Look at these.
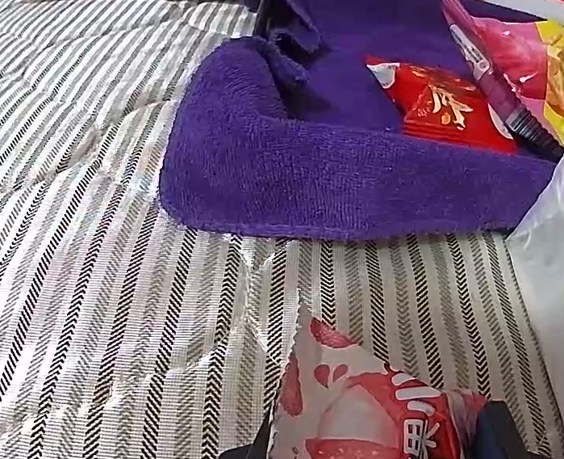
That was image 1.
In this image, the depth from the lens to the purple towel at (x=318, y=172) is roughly 6.1 inches.
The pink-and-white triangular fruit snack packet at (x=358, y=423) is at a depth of 3.5 inches.
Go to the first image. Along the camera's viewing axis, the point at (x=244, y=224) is 6.5 inches out.
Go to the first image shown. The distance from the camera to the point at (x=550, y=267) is 5.8 inches.
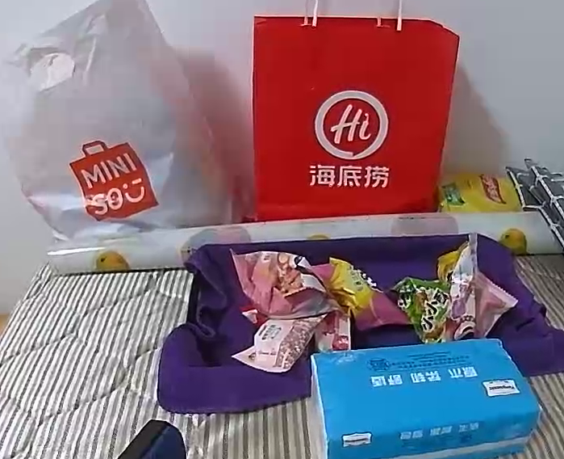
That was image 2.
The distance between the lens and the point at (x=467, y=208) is 24.8 inches.
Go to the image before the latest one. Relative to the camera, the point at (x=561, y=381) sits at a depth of 5.1 inches.
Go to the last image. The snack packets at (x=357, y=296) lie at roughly 17.0 inches from the camera.
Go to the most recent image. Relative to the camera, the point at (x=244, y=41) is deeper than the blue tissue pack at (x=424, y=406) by 12.4 inches.
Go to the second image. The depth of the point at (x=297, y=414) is 15.0 inches.
